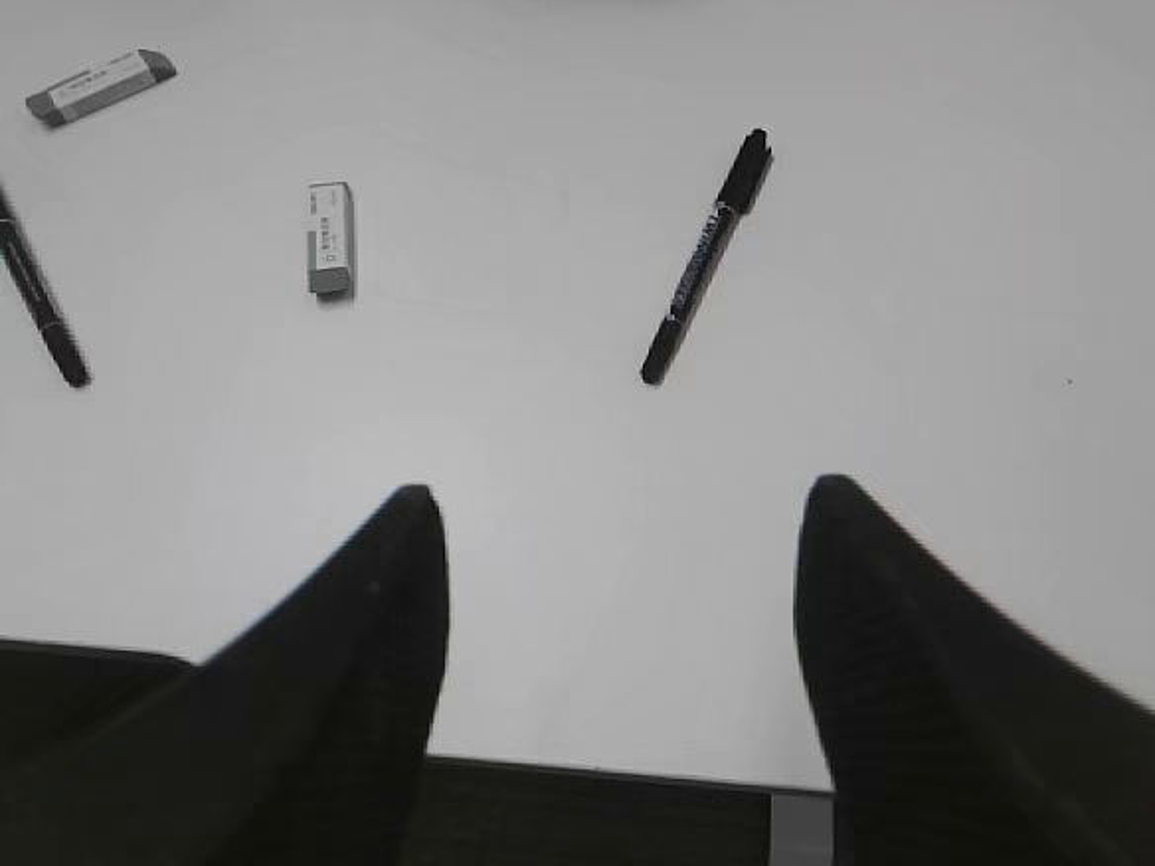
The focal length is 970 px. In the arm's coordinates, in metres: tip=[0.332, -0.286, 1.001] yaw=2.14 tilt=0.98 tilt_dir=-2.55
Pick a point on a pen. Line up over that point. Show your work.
Pen: pixel (736, 198)
Spot straight below the gripper: (641, 800)
Error right in the image ~ 0.046 m
Error up in the image ~ 0.232 m
Image right, in the arm's axes = (cos(yaw), sin(yaw)) = (cos(2.14), sin(2.14)) = (-0.539, 0.842)
Image up, in the arm's axes = (-sin(yaw), cos(yaw)) = (-0.842, -0.539)
Move = error right * image right + error up * image up = 0.046 * (-0.539, 0.842) + 0.232 * (-0.842, -0.539) = (-0.220, -0.086) m
Goal = tip + move = (0.332, -0.286) + (-0.220, -0.086) = (0.112, -0.372) m
Length of the move = sqrt((-0.220)**2 + (-0.086)**2) = 0.236 m
Lined up before the move (within 0.02 m)? 0.236 >= 0.02, so no
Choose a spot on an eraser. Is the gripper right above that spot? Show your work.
Eraser: pixel (139, 70)
Spot straight below the gripper: (641, 800)
Error right in the image ~ -0.224 m
Error up in the image ~ 0.311 m
Image right, in the arm's axes = (cos(yaw), sin(yaw)) = (cos(2.14), sin(2.14)) = (-0.539, 0.842)
Image up, in the arm's axes = (-sin(yaw), cos(yaw)) = (-0.842, -0.539)
Move = error right * image right + error up * image up = -0.224 * (-0.539, 0.842) + 0.311 * (-0.842, -0.539) = (-0.141, -0.356) m
Goal = tip + move = (0.332, -0.286) + (-0.141, -0.356) = (0.191, -0.642) m
Length of the move = sqrt((-0.141)**2 + (-0.356)**2) = 0.383 m
Lined up (within 0.02 m)? 0.383 >= 0.02, so no
